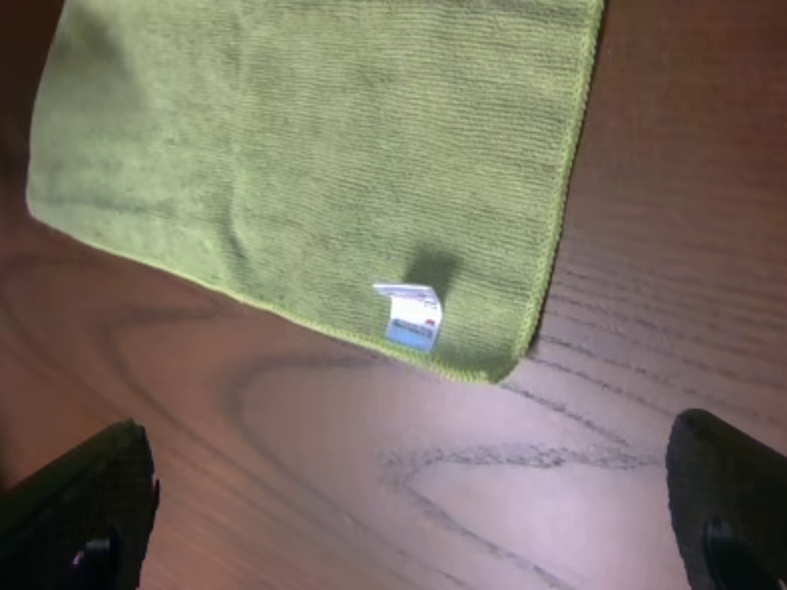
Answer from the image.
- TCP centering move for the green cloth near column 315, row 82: left: 34 mm; up: 17 mm
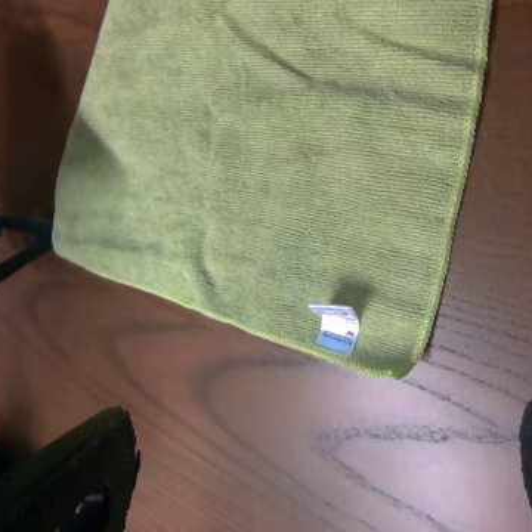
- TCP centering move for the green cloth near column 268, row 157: left: 28 mm; up: 16 mm
